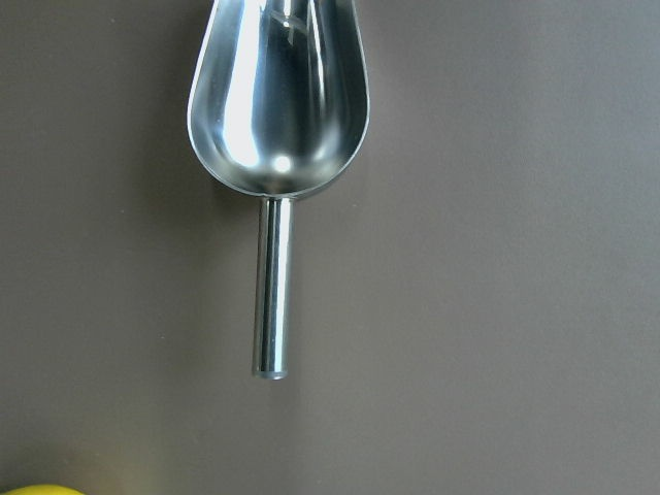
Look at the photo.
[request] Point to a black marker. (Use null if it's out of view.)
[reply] null
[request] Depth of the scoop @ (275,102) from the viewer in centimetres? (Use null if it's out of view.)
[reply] Somewhere near 26.7 cm.
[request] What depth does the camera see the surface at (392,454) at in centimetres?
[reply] Depth: 31.7 cm.
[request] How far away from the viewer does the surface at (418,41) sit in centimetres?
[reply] Around 29.4 cm.
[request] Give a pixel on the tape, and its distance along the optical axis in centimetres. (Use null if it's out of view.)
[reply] null
